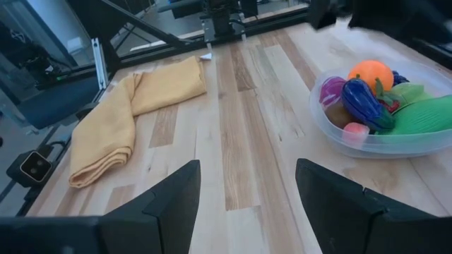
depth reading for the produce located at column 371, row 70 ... 294 mm
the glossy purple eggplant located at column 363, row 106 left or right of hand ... right
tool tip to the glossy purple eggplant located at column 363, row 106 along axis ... 164 mm
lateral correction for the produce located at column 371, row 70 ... right
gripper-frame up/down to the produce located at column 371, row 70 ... up: 22 mm
